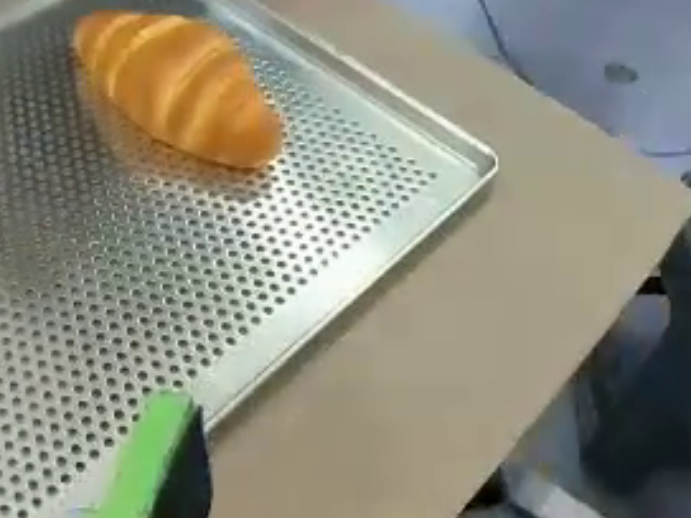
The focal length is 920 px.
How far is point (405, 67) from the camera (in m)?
0.57
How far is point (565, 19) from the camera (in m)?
2.26
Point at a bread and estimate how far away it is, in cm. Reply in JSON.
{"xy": [171, 72], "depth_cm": 45.2}
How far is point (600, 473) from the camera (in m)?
1.36
